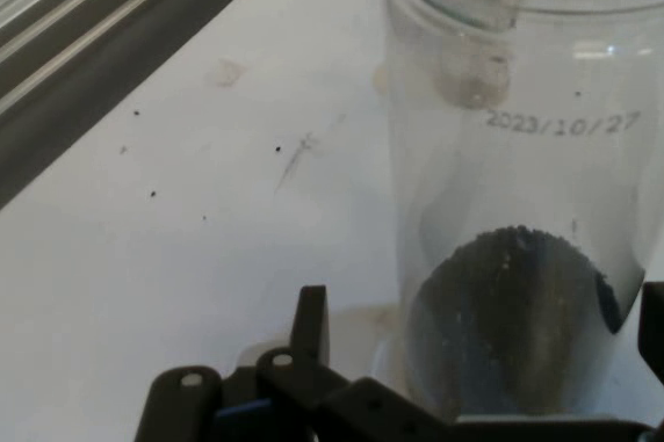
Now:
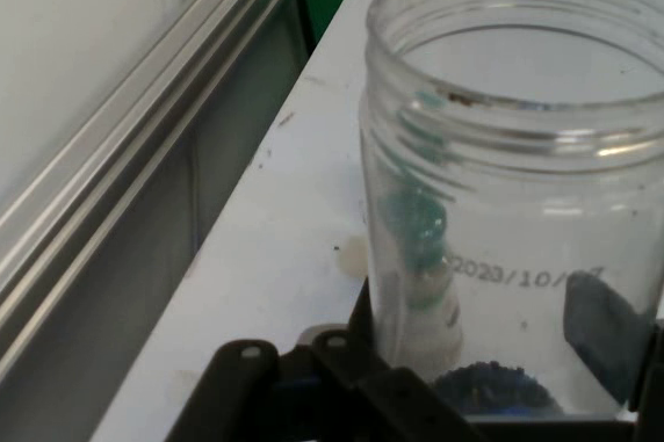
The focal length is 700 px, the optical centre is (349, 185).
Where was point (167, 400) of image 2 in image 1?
[205, 82]
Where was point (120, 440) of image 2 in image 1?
[153, 104]
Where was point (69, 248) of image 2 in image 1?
out of view
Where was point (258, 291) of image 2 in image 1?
[313, 13]
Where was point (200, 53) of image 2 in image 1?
out of view
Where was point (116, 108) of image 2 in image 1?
out of view
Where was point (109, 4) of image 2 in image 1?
out of view
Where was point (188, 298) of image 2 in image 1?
[244, 8]
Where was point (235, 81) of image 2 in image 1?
out of view
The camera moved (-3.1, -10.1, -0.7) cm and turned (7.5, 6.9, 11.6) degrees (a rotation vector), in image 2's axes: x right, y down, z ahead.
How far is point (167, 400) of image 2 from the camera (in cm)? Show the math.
Same point in image 1: (205, 82)
Lens distortion: small
Without the rotation = (205, 82) rotated by (-7.5, -6.9, -11.6) degrees = (107, 212)
Parallax in y = 212 - 400 = -188 px
Pixels from centre = 212 - 185 = 27 px
Depth = (focal length · move down - pixels from centre · move ahead) / parallax = (700 · (-10.1) - 27 · (-0.7)) / (-188) = (-7070 - (-18.9)) / (-188) = -7051.1 / (-188) = 37.5 cm
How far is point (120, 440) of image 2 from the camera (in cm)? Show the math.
Same point in image 1: (153, 104)
Lens distortion: small
Without the rotation = (153, 104) rotated by (-7.5, -6.9, -11.6) degrees = (56, 245)
Parallax in y = 245 - 440 = -195 px
Pixels from centre = 245 - 185 = 60 px
Depth = (focal length · move down - pixels from centre · move ahead) / parallax = (700 · (-10.1) - 60 · (-0.7)) / (-195) = (-7070 - (-42)) / (-195) = -7028 / (-195) = 36.0 cm
